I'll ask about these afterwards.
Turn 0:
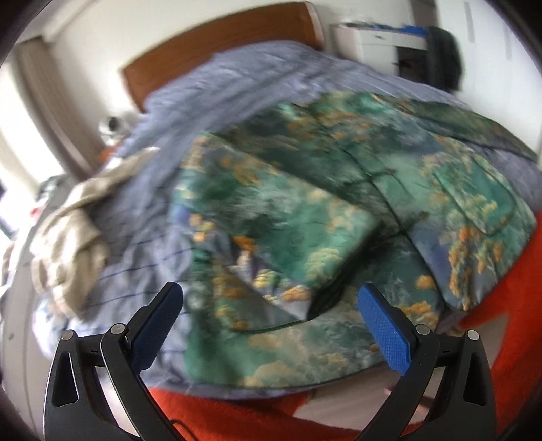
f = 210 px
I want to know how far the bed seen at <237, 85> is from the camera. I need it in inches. 39 inches
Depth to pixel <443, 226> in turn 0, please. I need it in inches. 8 inches
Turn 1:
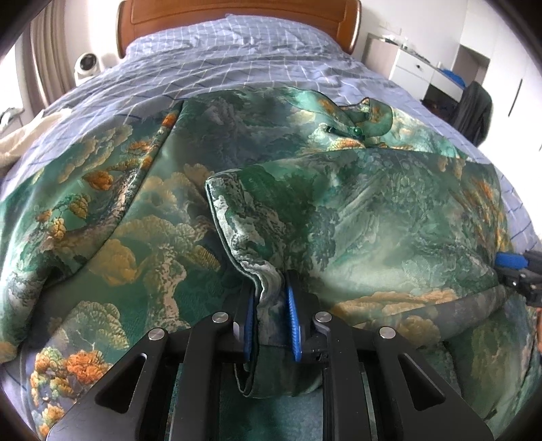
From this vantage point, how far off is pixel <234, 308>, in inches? 3 inches
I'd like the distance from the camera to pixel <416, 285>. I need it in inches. 4 inches
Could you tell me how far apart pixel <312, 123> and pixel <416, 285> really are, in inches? 6 inches
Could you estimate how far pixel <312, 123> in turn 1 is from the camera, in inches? 7 inches
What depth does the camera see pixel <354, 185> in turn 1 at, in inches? 5 inches
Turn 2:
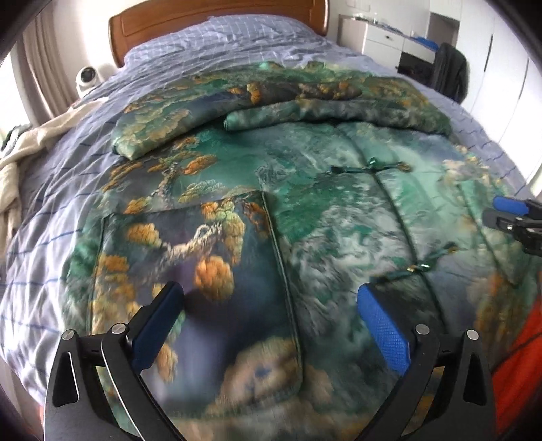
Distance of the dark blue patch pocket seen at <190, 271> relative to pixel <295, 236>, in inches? 3 inches
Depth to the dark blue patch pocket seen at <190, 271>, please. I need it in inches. 4 inches
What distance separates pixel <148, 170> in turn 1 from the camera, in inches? 4 inches
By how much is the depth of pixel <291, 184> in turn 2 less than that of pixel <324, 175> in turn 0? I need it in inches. 6 inches
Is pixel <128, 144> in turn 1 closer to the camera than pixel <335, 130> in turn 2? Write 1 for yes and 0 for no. 1
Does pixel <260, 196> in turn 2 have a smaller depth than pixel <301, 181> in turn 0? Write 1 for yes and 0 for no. 1
